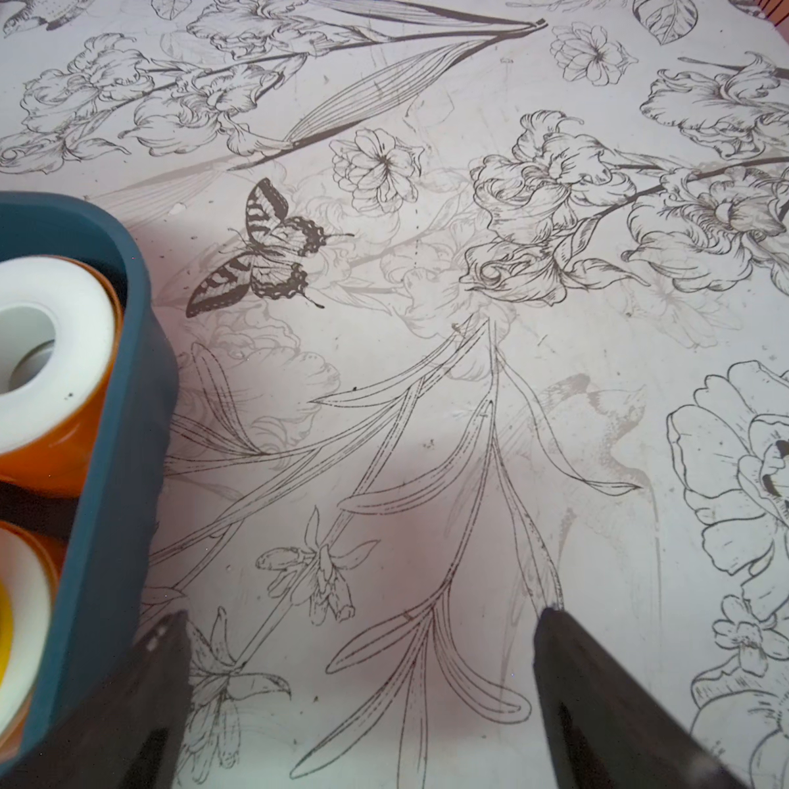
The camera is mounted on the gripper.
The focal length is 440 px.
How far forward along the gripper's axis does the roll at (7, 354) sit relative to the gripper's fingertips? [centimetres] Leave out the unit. 8.1
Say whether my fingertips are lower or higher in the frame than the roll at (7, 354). lower
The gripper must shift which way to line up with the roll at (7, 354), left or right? left
